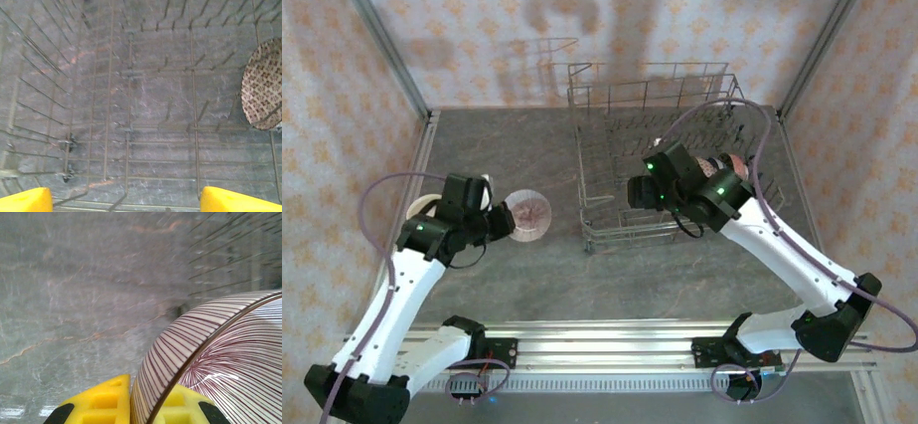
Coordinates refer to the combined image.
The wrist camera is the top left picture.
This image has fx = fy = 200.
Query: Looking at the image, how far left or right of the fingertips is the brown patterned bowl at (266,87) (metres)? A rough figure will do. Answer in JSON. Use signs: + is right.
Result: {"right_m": 0.22}
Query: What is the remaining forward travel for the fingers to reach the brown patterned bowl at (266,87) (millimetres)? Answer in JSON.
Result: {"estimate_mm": 227}
